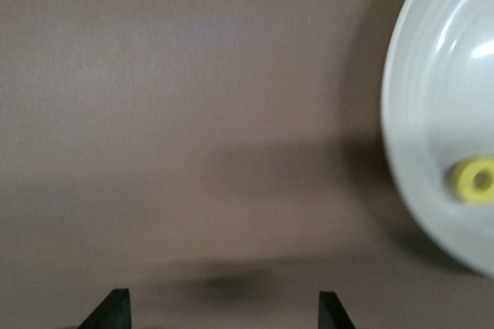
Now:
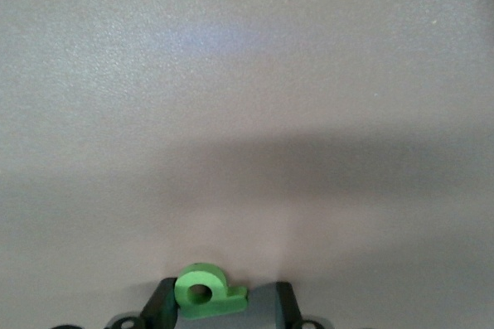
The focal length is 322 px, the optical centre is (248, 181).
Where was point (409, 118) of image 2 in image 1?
[292, 245]
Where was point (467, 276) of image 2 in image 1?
out of view
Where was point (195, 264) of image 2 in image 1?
out of view
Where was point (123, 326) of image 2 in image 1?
on the gripper
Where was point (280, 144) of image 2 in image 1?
[202, 260]
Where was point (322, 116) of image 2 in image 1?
[231, 243]
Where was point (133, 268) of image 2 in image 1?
out of view
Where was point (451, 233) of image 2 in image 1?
hidden
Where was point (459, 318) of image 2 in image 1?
out of view
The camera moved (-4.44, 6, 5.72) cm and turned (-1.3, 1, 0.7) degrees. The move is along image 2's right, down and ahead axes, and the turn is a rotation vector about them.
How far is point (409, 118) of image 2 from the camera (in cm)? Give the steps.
In image 1: (292, 245)
Lens distortion: small
With the camera's turn undone = (292, 245) rotated by (1.3, -1, -0.7) degrees = (287, 237)
Parallax in x = 287 - 409 = -122 px
Pixels from centre = 287 - 248 = 39 px
Depth = (focal length * move right - pixels from centre * move ahead) / parallax = (322 * (-4.44) - 39 * 5.72) / (-122) = (-1429.68 - 223.08) / (-122) = -1652.76 / (-122) = 13.5 cm
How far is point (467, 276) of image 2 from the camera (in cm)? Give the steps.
In image 1: out of view, so can't triangulate
Depth ~ 14.9 cm
